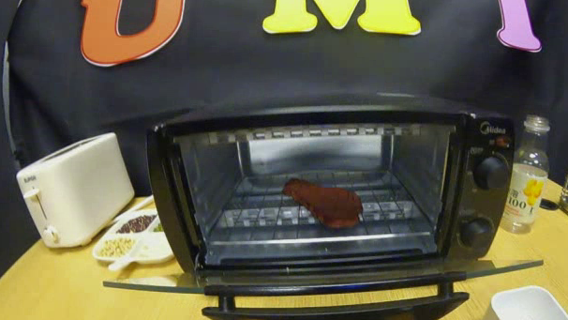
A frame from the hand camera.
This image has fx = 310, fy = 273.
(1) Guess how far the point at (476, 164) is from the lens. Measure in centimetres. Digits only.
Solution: 22.3
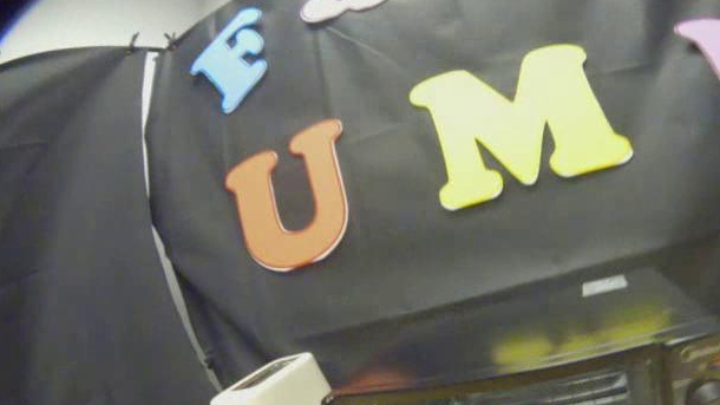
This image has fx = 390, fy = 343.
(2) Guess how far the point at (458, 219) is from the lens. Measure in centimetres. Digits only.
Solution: 64.6
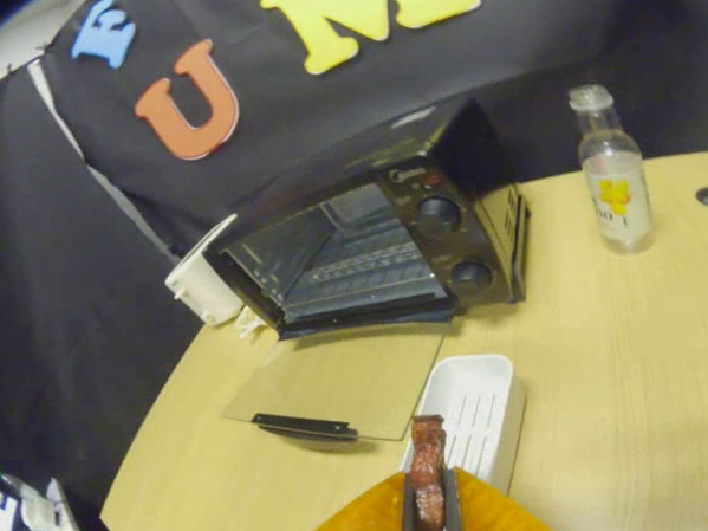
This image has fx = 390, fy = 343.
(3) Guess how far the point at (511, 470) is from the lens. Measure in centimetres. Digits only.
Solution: 21.2
